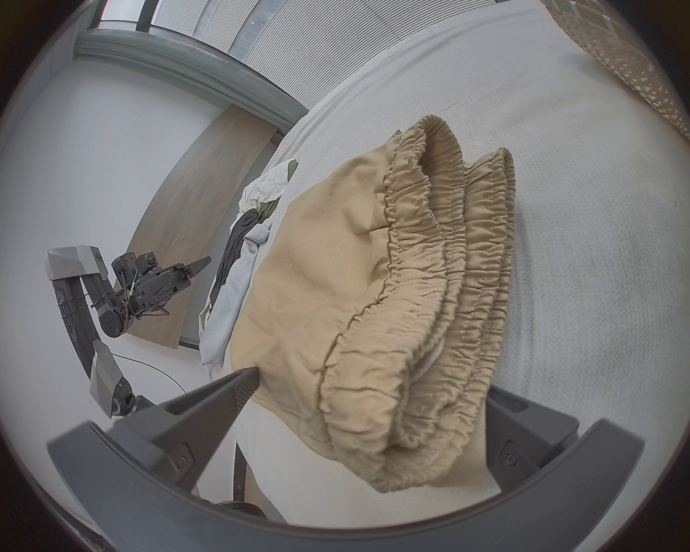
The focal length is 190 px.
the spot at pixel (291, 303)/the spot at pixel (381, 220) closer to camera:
The spot at pixel (381, 220).
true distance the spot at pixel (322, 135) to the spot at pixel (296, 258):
412 millimetres.
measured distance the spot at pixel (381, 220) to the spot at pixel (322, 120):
583 millimetres.
